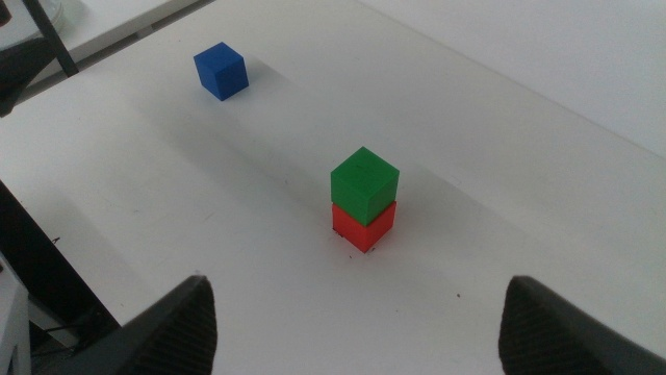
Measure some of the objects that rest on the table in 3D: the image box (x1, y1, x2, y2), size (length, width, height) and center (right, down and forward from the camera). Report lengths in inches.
- red cube: [332, 201, 396, 253]; [2.6, 1.5, 1.8]; [1.4, 1.9, 20.4] in

